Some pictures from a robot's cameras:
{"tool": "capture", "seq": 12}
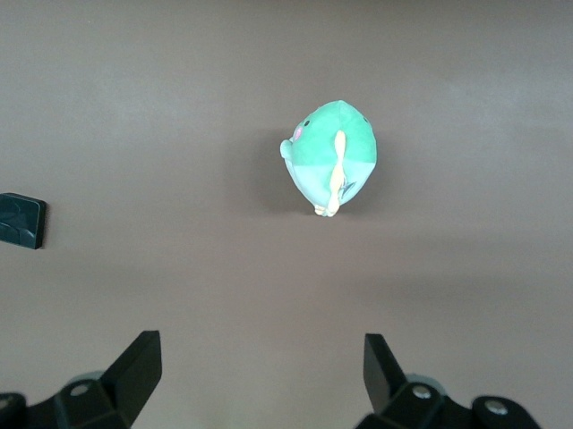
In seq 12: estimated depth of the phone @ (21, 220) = 0.580m
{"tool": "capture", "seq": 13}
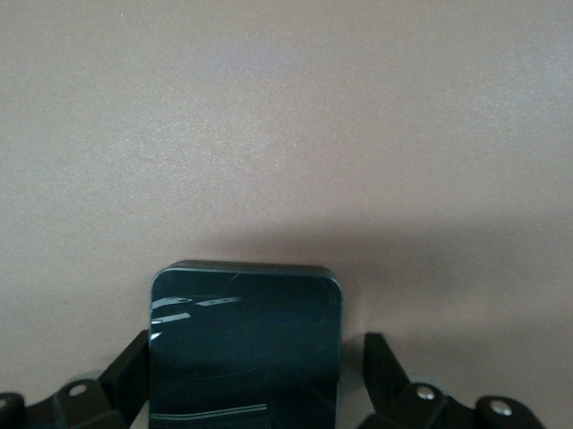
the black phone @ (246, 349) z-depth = 0.131m
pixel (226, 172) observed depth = 0.144m
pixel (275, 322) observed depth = 0.131m
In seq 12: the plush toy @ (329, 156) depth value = 0.387m
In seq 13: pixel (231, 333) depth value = 0.131m
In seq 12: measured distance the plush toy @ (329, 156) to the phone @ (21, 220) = 0.539m
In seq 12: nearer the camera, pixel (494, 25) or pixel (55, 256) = Pixel (494, 25)
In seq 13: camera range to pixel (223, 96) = 0.144m
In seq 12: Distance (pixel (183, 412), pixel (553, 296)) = 0.704m
